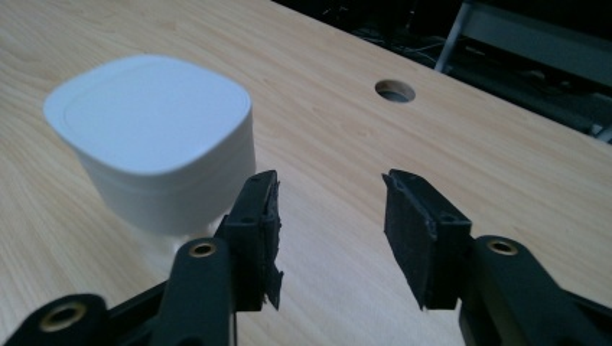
depth at the lid near (152, 116): 13.7 cm
front-most of the spot at (549, 116), the spot at (16, 297): The spot at (16, 297)
distance camera to the spot at (469, 23): 147.5 cm
depth at the spot at (368, 215): 25.6 cm
depth at the spot at (142, 241): 22.3 cm
the spot at (537, 58) observed depth: 141.8 cm
